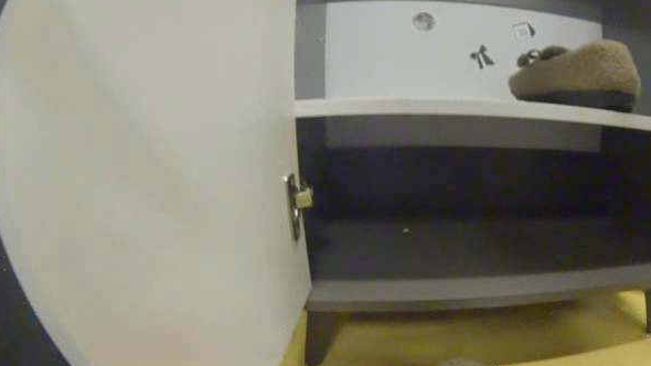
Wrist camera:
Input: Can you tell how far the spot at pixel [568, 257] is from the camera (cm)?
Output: Estimated at 35.1 centimetres.
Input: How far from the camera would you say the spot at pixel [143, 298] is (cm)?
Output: I'd say 13.6 centimetres.
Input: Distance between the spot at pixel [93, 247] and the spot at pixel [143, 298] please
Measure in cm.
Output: 3.9 centimetres
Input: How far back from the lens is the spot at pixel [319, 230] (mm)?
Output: I'd estimate 506 millimetres.
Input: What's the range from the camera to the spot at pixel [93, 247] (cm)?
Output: The camera is 11.3 centimetres from the spot at pixel [93, 247].
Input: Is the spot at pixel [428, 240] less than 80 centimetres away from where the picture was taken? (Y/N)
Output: Y.
